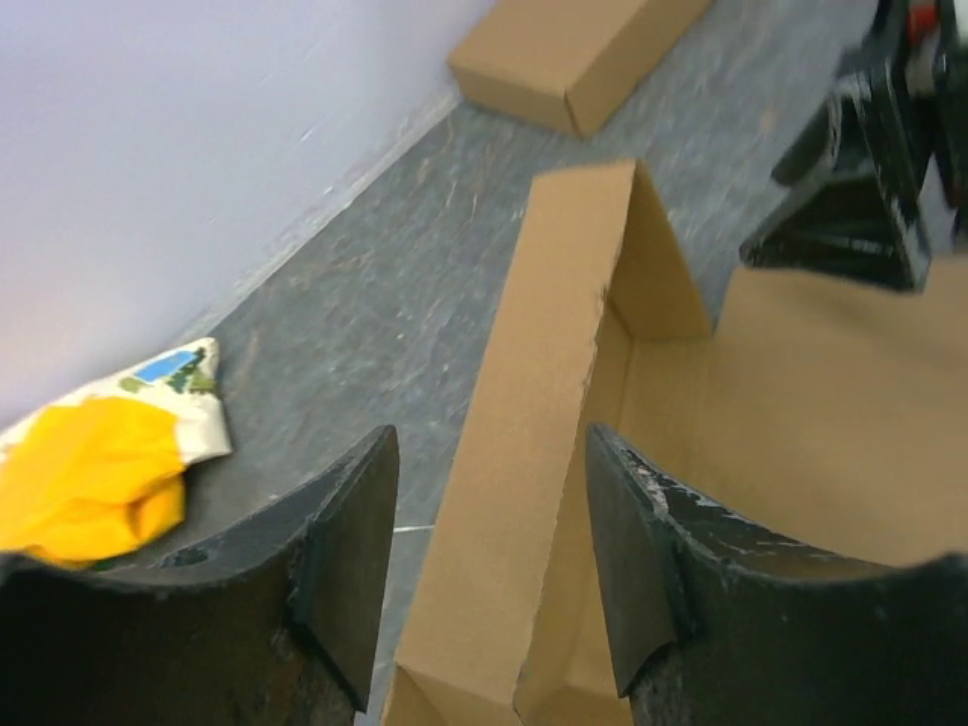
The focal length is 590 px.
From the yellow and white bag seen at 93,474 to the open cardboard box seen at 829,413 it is 606 millimeters.
